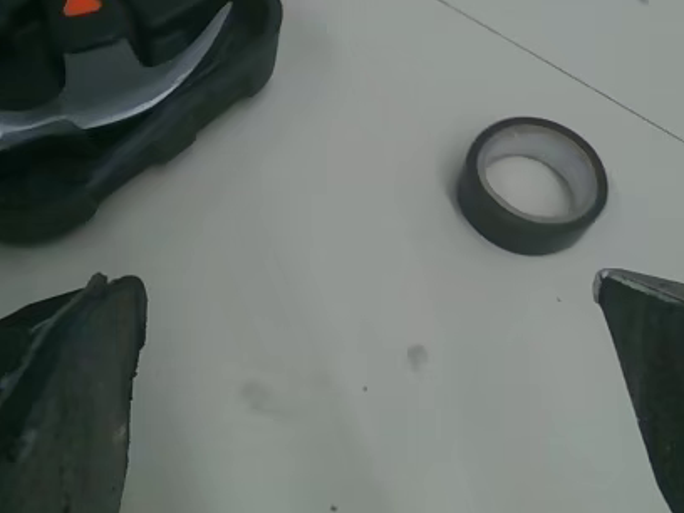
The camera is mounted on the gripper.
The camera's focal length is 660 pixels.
Is the dark tape roll thinner than 20 millimetres across? Return a boolean.
false
Tell me: right or left, which way does the dark tape roll have to move to be centred across the width of the photo?
left
